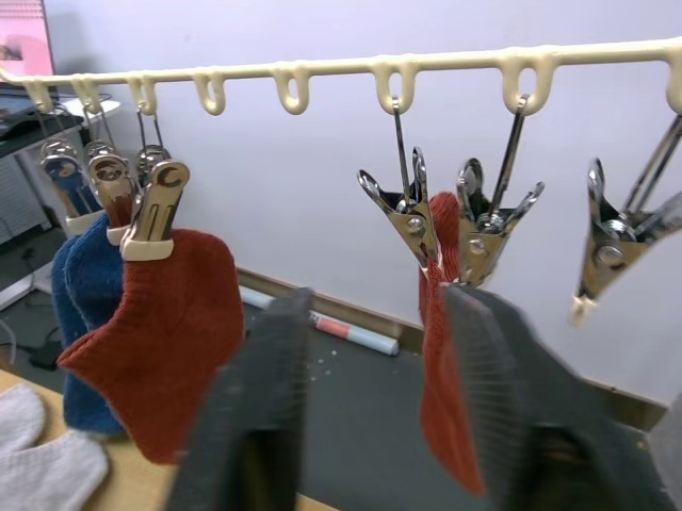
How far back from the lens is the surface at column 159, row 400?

23.4 cm from the camera.

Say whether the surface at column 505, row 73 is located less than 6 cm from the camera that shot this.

nope

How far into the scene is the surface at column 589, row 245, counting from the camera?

I'd say 15.1 cm.

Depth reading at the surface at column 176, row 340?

The depth is 22.5 cm.

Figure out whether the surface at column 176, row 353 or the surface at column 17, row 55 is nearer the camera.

The surface at column 176, row 353, it seems.

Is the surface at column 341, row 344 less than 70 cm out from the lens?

nope

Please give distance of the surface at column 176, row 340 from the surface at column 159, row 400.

I get 4.0 cm.

